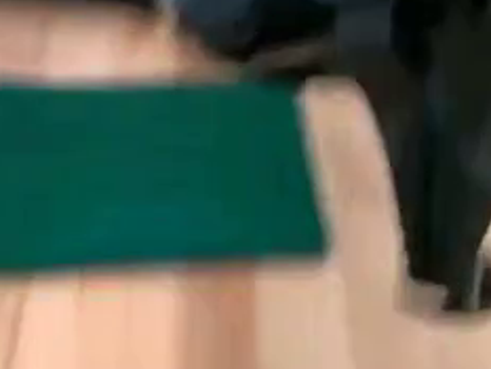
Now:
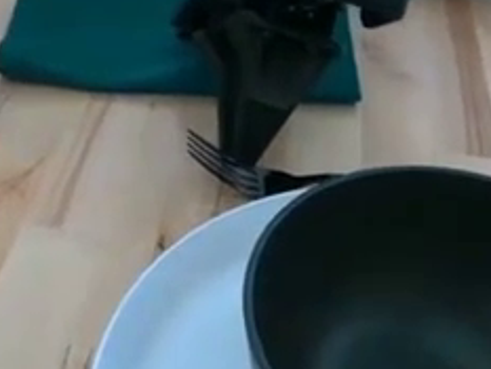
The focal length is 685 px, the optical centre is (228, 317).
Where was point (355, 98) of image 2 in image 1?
[330, 243]
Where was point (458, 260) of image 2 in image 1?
out of view
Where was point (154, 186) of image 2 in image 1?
out of view
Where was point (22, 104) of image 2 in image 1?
out of view
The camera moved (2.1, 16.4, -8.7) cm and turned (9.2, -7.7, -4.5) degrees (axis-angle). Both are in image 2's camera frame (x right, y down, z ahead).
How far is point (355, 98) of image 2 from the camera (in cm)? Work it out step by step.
Same point in image 1: (330, 243)
Lens distortion: small
Corrected for the turn = (330, 243) rotated by (-9.2, 7.7, 4.5) degrees = (428, 365)
Shift in y = 365 − 98 = 267 px
Pixels from centre = 365 − 317 = 48 px
Depth = (focal length × move down − pixels from centre × move ahead) / shift = (685 × 16.4 − 48 × (-8.7)) / 267 = (11234 − (-417.6)) / 267 = 11651.6 / 267 = 43.6 cm
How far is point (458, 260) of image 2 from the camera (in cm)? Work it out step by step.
Same point in image 1: out of view, so can't triangulate
Depth by eye ≈ 28.7 cm
